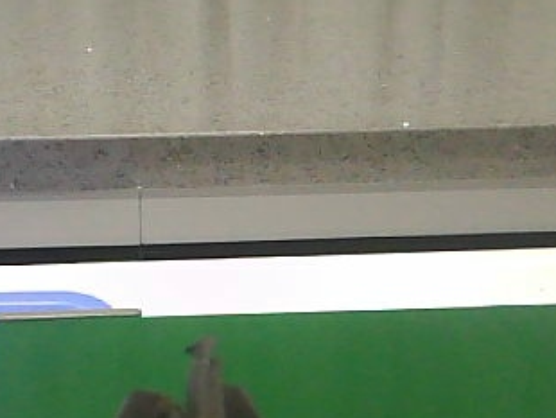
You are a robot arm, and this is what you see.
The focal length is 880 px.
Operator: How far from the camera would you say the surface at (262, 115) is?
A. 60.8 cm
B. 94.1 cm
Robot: A.
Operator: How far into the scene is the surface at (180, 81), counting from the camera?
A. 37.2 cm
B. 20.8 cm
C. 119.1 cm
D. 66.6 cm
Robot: D.
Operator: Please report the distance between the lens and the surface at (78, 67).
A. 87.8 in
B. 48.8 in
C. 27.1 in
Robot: C.
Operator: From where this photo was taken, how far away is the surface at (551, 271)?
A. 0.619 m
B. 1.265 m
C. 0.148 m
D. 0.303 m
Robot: A.
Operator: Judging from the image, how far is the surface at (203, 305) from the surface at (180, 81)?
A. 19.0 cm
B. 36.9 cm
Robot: A.
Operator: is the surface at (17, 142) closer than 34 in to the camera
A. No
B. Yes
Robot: B.
